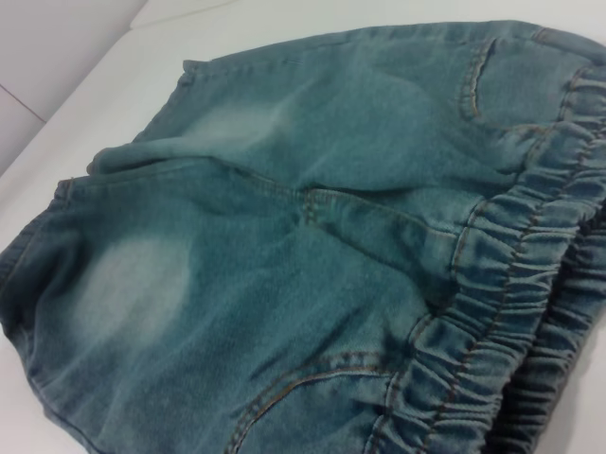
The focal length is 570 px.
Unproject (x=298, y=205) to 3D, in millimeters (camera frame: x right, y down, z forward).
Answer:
(-7, -15, 378)

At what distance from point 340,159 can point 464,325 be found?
0.157m

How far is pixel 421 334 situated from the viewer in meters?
0.255

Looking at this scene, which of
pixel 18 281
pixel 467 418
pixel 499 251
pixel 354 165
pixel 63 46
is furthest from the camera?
pixel 63 46

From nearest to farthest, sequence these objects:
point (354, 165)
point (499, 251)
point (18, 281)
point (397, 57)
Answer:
1. point (499, 251)
2. point (354, 165)
3. point (397, 57)
4. point (18, 281)

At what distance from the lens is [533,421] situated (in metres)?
0.228

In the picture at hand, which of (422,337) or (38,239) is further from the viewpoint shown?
(38,239)

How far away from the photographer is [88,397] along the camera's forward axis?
38.9 centimetres

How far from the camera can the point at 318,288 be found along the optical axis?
0.317m

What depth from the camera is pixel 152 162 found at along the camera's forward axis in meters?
0.511

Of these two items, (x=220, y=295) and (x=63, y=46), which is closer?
(x=220, y=295)

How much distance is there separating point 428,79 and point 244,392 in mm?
231

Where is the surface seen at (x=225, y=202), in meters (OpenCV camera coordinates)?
(-0.062, -0.019, 0.429)

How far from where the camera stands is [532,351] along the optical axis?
24.1 cm

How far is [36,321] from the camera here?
483mm

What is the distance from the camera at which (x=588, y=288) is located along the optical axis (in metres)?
0.245

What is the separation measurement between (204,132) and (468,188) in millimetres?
307

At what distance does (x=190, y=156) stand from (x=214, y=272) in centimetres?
12.3

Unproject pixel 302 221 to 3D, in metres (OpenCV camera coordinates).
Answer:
(-0.004, -0.004, 0.366)

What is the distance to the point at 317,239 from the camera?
13.61 inches

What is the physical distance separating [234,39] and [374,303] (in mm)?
441

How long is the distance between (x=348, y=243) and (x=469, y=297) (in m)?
0.085

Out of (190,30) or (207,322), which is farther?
(190,30)
